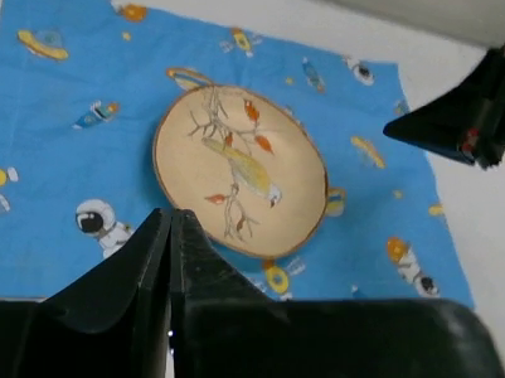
Distance from the jaw tips to the plate at x=239, y=170 along the approach axis? No need to be exact.
=> Approximately 242 mm
Must the end effector translate rightward to align with the plate at x=239, y=170? Write 1 for yes and 0 for no.
=> 1
